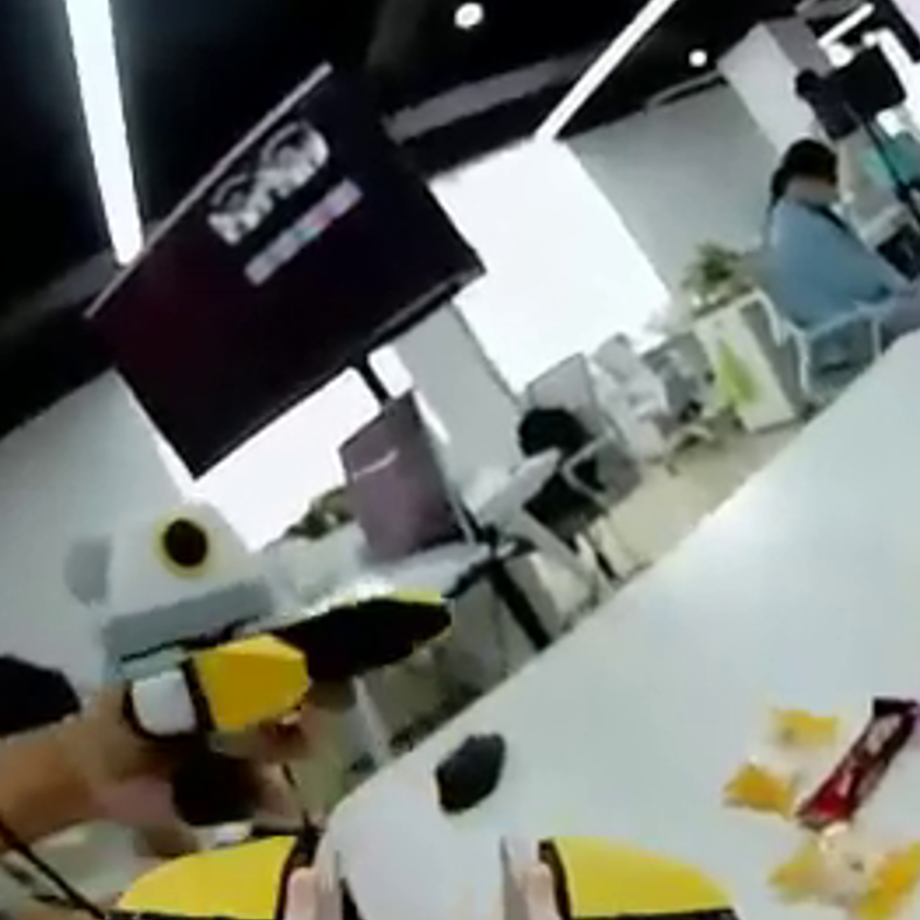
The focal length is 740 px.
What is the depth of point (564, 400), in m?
2.830
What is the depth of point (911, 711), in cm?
34.7
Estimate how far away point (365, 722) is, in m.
2.192
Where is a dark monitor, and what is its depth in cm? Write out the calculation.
Location: (393, 470)
Opposite edges: (373, 422), (420, 550)
Size in the image = √((420 - 373)² + (550 - 422)²) = 136 px
Real size ≈ 20.7 cm
Depth = focal length · real size / size in the image = 740 · 20.7 / 136 = 112.6 cm
